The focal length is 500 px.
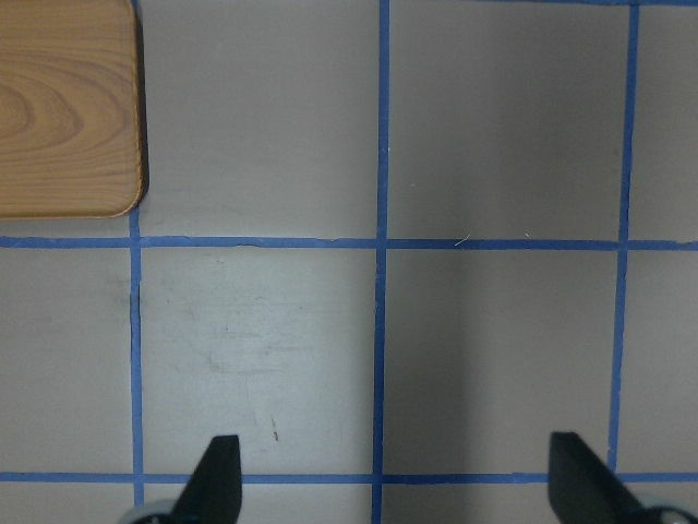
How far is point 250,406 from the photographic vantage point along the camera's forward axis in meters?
0.51

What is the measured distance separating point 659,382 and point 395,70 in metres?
0.41

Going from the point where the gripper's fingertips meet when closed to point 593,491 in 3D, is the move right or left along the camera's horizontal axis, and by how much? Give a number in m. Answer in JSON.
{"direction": "right", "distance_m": 0.044}

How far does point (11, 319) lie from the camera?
1.629 ft

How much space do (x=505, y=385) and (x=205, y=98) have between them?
16.17 inches

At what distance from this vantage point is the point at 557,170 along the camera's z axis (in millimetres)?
498

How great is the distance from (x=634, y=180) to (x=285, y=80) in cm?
35.8

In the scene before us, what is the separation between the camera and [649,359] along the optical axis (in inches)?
20.19

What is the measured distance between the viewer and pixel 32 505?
0.51 m

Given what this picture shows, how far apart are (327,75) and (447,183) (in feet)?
0.51

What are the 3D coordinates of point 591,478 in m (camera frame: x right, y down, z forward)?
(0.056, 0.052, 0.119)

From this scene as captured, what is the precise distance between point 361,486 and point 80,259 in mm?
361

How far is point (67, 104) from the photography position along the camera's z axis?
481mm

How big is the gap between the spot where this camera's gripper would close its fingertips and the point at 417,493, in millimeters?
402

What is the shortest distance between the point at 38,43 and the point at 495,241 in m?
0.48

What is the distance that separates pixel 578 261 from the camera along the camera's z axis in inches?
19.87

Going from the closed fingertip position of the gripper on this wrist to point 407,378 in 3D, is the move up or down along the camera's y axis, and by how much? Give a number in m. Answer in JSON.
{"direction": "down", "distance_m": 0.060}

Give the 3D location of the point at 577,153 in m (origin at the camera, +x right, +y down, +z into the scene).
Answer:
(0.221, -0.106, 0.498)

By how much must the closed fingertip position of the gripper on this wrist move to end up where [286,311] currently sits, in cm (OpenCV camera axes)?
(-7.9, -0.8, 34.1)

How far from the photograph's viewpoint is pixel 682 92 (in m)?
0.50

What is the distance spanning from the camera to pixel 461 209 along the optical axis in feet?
1.64

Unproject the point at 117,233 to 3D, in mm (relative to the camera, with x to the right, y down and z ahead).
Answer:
(-231, -27, 493)
